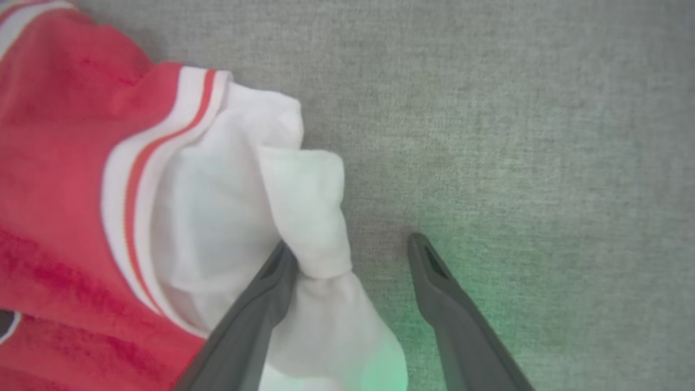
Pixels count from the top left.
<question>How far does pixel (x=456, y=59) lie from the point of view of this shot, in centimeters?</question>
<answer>9.6 cm</answer>
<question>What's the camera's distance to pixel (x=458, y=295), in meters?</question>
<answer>0.071 m</answer>
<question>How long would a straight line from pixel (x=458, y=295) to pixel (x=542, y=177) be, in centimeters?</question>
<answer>5.7 cm</answer>
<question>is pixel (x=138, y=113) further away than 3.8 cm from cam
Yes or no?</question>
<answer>Yes</answer>
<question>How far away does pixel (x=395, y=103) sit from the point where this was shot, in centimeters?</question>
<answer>9.7 cm</answer>
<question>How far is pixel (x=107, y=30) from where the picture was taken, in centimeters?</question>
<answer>9.5 cm</answer>
